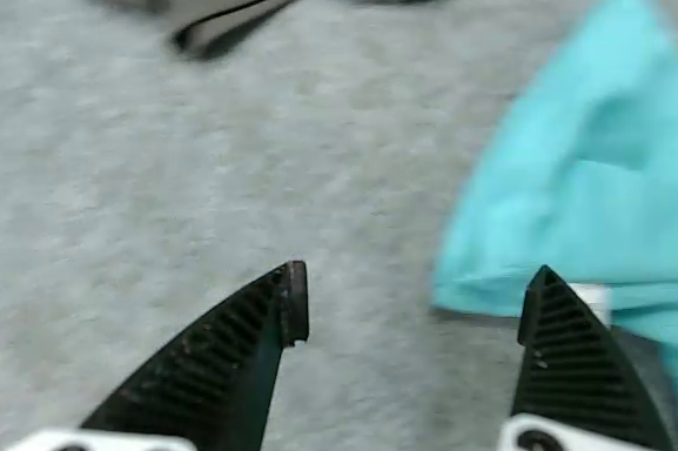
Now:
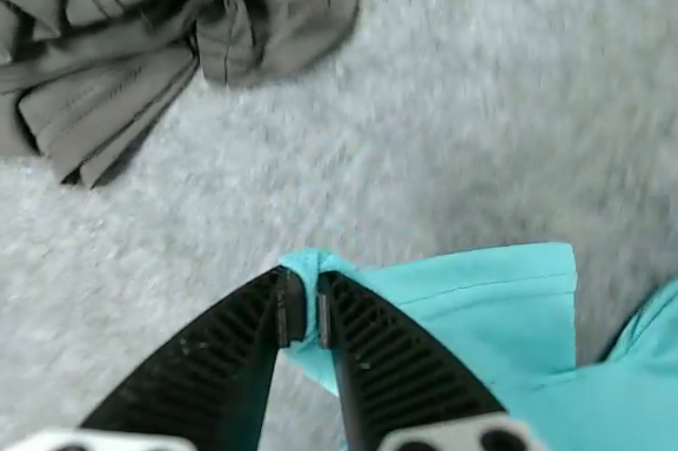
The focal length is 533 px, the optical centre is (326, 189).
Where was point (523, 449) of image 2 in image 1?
on the gripper
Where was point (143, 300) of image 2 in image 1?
[201, 188]
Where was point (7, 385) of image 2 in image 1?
[19, 249]
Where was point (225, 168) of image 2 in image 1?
[323, 74]
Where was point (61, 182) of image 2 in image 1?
[161, 48]
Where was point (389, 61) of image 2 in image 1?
[509, 13]
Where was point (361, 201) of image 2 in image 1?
[454, 139]
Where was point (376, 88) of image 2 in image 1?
[492, 34]
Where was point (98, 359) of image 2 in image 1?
[129, 242]
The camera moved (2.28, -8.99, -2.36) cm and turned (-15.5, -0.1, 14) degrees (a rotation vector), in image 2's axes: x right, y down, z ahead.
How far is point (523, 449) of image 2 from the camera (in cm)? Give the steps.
Match in image 1: it moves with the camera, so can't triangulate
Depth ≈ 7.4 cm
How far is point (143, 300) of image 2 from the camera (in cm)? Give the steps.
Match in image 1: (201, 188)
Lens distortion: small
With the camera's turn undone = (201, 188) rotated by (15.5, 0.1, -14) degrees = (184, 73)
Parallax in y = 73 − 300 = -227 px
Pixels from centre = 73 − 189 = -116 px
Depth = (focal length × move down − pixels from centre × move ahead) / parallax = (533 × (-8.99) − (-116) × (-2.36)) / (-227) = (-4791.67 − 273.76) / (-227) = -5065.43 / (-227) = 22.3 cm
